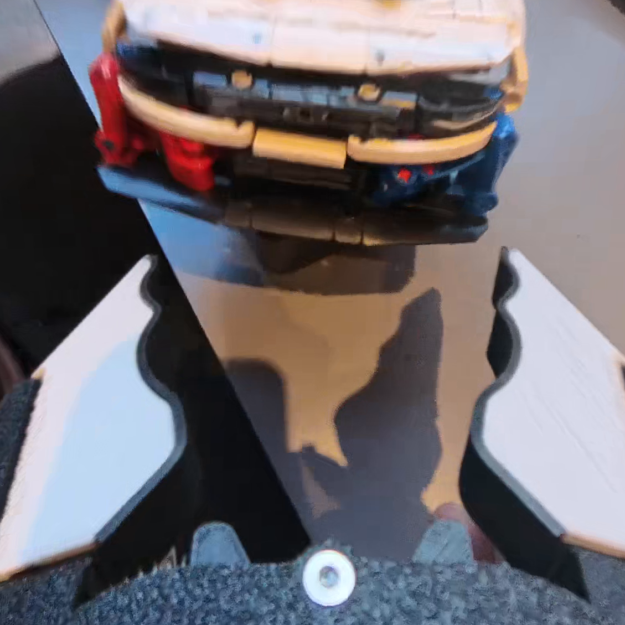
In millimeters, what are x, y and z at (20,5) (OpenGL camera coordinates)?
(-748, 799, -1156)

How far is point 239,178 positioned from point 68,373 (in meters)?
0.077

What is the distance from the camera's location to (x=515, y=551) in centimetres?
6.7

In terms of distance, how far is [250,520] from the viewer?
0.175 m

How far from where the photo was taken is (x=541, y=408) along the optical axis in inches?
3.07

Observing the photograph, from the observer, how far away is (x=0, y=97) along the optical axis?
337 mm

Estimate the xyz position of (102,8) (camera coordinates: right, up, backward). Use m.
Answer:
(-0.115, 0.170, -0.245)

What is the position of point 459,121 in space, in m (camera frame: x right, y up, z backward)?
(0.038, 0.049, -0.110)

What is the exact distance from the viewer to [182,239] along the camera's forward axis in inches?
7.99

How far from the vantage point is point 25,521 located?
64 mm

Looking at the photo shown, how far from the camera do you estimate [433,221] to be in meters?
0.141

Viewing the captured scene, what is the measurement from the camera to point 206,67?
0.111 m

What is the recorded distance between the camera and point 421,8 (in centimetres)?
11.6
